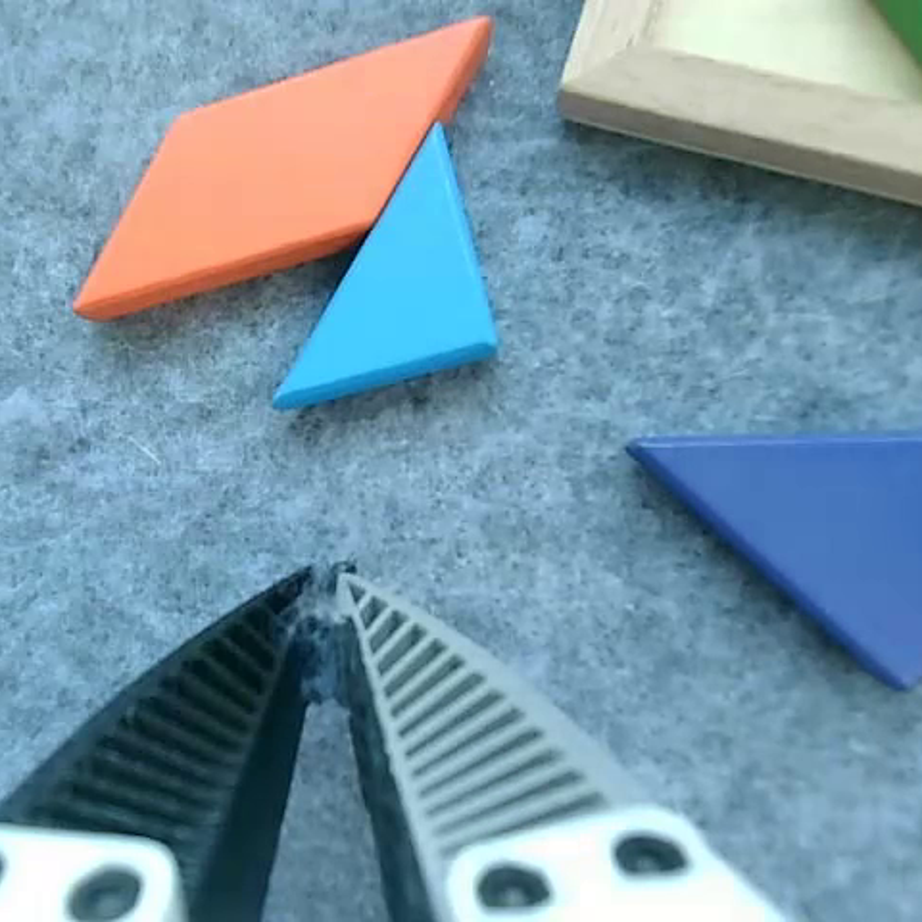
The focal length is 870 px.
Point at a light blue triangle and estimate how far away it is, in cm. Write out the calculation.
Position in the image: (404, 289)
Edges: (353, 263), (497, 347)
Apparent span = √((497 - 353)² + (347 - 263)²) = 167 px
True span ≈ 2.5 cm
Distance from the camera = focal length × true span / apparent span = 870 × 2.5 / 167 = 13.0 cm
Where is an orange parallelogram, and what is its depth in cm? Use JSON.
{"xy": [279, 173], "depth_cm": 13.0}
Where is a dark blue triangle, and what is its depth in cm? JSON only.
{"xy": [846, 540], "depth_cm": 11.4}
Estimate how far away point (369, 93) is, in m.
0.128
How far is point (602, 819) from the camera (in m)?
0.077
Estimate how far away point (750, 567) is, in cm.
12.4
